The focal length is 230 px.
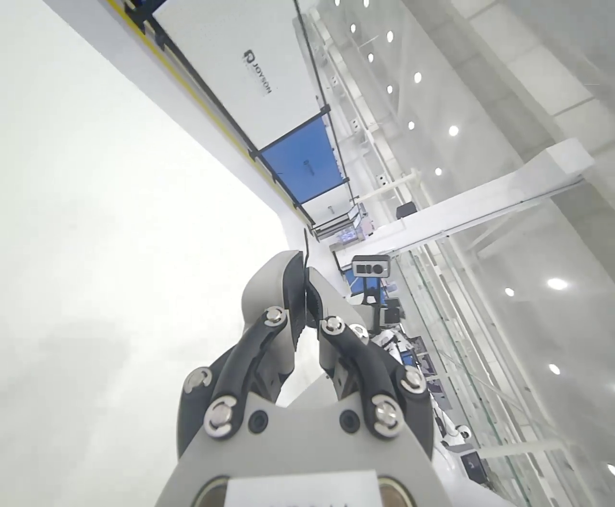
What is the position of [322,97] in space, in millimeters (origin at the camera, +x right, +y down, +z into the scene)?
(170, -1613, 2037)

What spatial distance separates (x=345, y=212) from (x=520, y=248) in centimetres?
296.2

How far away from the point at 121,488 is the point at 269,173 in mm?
2988

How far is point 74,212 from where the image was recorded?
208mm

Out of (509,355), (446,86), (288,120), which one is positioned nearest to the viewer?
(288,120)

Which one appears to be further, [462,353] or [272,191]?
[462,353]

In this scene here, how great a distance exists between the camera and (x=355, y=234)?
4348mm

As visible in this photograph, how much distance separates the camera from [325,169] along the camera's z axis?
2894 millimetres

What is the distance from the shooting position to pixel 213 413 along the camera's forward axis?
5.9 centimetres

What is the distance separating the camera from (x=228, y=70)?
1.682 metres

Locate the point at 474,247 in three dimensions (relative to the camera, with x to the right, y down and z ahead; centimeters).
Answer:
(355.9, -42.5, 450.7)

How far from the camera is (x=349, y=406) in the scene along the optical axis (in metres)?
0.063

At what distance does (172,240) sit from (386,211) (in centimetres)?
529.7

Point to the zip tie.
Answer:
(305,241)

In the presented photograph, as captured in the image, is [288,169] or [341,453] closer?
[341,453]

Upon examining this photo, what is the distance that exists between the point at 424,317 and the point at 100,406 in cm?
595.5

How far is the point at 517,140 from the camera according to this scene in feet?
10.033

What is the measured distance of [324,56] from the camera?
4.927m
